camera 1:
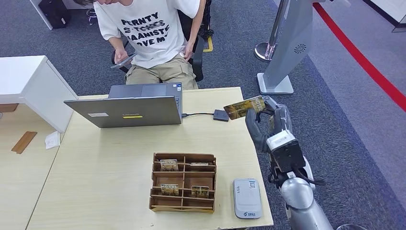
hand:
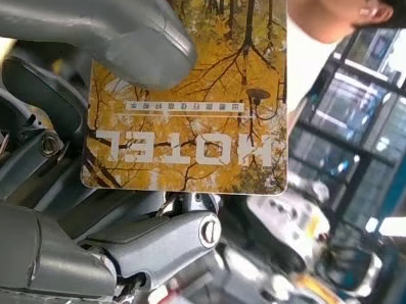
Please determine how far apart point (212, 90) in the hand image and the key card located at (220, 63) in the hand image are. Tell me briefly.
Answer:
Looks like 0.8 cm.
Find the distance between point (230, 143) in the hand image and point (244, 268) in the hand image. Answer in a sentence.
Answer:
My estimate is 187.1 cm.
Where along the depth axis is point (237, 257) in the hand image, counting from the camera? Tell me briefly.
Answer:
Somewhere near 193.9 cm.
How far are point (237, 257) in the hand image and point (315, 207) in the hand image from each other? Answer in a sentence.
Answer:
I'd say 42.5 cm.
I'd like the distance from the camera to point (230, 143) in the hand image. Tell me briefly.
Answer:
12.3 cm.
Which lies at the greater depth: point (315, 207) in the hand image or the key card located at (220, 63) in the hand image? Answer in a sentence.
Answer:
It would be point (315, 207) in the hand image.
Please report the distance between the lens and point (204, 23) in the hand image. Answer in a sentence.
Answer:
I'd say 12.5 cm.
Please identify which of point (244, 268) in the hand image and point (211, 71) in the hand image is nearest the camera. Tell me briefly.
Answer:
Closer: point (211, 71) in the hand image
